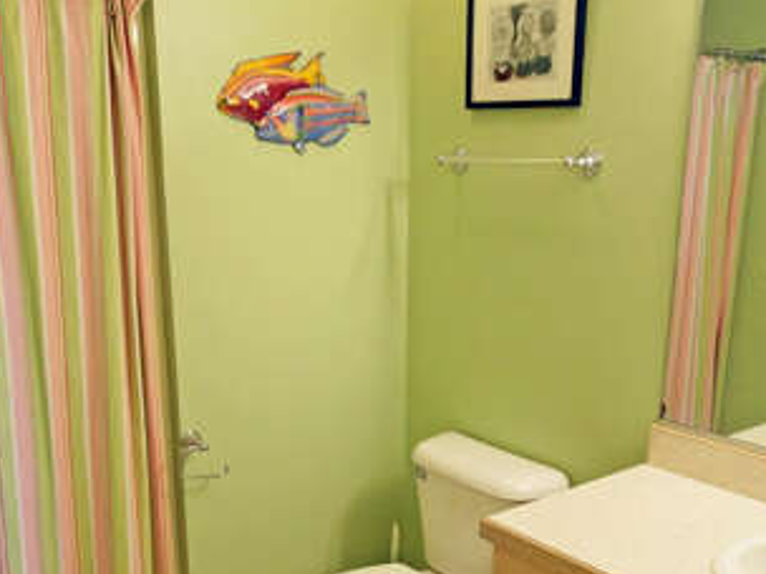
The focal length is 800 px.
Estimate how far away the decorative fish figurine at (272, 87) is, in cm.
207.5
